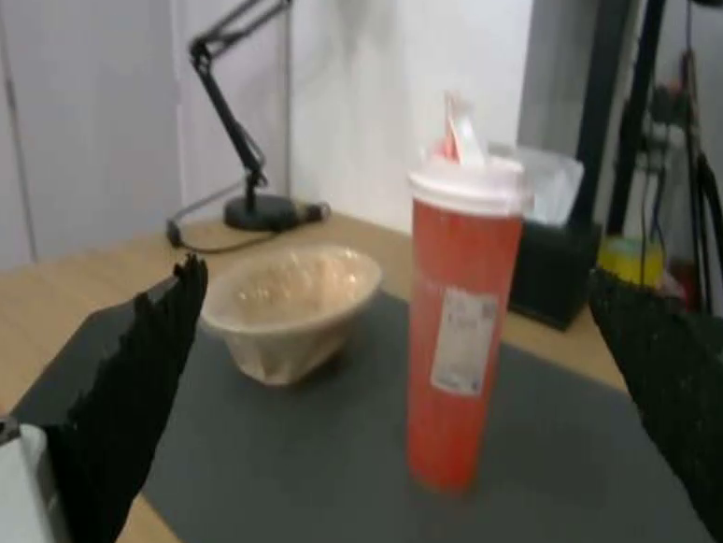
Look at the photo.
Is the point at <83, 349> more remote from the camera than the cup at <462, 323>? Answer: no
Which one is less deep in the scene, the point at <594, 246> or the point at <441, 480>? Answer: The closer one is the point at <441, 480>.
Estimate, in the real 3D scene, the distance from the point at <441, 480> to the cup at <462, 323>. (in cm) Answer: It comes to 10.5 centimeters.
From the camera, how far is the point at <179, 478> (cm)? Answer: Looks like 35.7 centimeters.
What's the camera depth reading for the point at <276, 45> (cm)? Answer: 100.8 centimeters, roughly.
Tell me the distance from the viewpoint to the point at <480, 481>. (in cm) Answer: 36.6 centimeters, roughly.
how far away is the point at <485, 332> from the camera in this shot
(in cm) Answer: About 31.9 centimeters from the camera.
